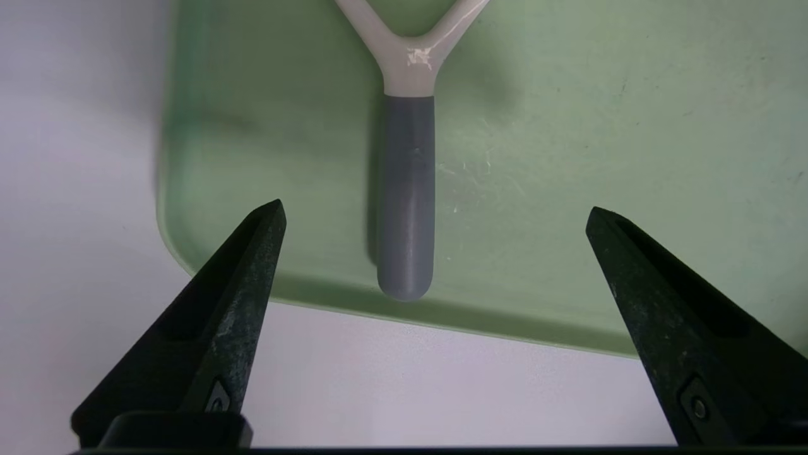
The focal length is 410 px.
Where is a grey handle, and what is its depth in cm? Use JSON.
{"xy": [405, 253], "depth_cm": 16.5}
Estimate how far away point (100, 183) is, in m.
0.153
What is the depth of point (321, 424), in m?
0.237
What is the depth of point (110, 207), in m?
0.158
